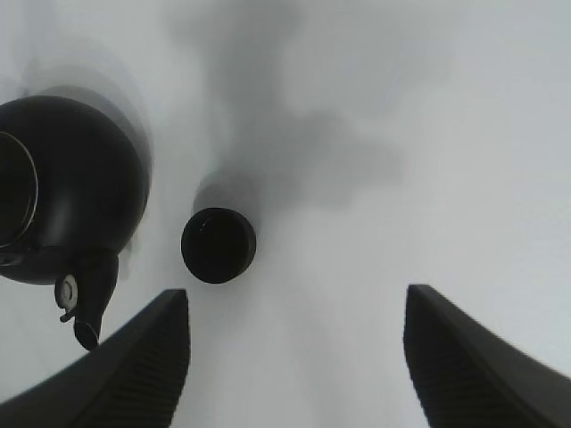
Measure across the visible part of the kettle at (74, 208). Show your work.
True size: about 15.0 cm
Edge pixels: (74, 101), (74, 333)
Size in pixels = 333 - 101 = 232 px
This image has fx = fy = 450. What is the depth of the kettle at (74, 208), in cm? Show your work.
Depth = focal length * true size / size in pixels = 450 * 15.0 / 232 = 29.1 cm
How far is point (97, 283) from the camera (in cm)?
27.2
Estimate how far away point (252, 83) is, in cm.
31.9
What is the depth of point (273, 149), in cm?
31.3
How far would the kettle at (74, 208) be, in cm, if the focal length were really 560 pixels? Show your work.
Depth = focal length * true size / size in pixels = 560 * 15.0 / 232 = 36.2 cm
